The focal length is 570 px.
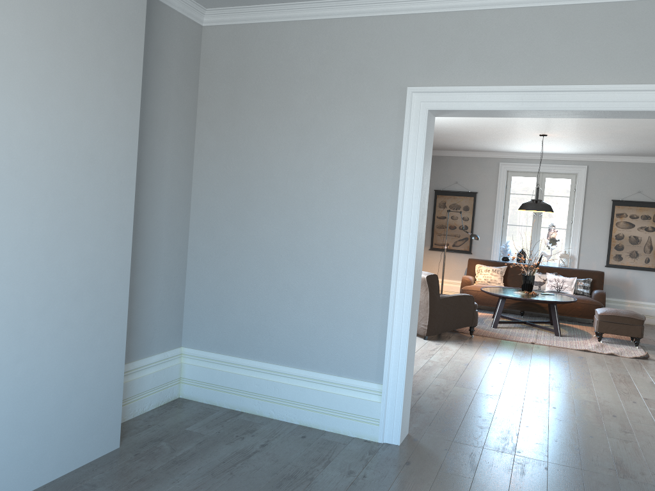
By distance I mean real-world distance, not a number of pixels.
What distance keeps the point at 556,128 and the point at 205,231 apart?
5272 millimetres

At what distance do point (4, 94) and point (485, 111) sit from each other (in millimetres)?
2473

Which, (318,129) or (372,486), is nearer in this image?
(372,486)

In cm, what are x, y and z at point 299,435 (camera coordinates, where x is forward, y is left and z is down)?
(355, 17, 121)

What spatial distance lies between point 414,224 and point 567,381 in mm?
2933

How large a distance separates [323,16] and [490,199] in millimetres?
7281

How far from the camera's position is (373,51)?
11.7ft

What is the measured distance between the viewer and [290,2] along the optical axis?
366 centimetres

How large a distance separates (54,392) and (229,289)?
145cm

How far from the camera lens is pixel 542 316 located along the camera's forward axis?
365 inches

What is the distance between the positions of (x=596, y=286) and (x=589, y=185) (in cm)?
179

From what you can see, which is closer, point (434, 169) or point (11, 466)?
point (11, 466)

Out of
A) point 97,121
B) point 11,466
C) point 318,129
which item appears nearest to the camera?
point 11,466

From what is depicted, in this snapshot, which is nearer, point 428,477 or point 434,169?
point 428,477

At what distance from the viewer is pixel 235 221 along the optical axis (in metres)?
3.94

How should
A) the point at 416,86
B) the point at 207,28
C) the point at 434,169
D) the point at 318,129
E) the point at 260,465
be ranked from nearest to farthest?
the point at 260,465, the point at 416,86, the point at 318,129, the point at 207,28, the point at 434,169

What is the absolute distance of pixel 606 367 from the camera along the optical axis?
6015mm

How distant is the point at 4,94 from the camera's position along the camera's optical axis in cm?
234

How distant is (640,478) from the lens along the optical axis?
3.31 m

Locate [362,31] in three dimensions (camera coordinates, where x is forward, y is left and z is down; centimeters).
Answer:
(358, -22, -133)

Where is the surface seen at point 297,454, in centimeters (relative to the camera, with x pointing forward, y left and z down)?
(327, 18, 123)

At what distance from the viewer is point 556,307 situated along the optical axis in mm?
7623

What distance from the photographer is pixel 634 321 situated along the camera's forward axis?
7124 mm
